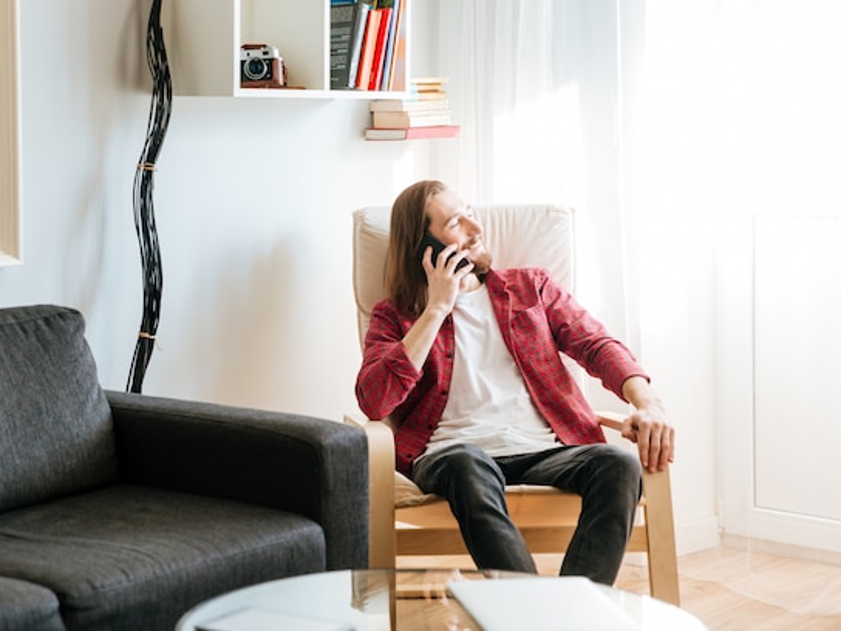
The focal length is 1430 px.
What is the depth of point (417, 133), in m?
3.980
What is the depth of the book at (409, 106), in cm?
397.1
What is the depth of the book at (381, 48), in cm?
370.1
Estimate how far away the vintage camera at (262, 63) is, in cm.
346.3
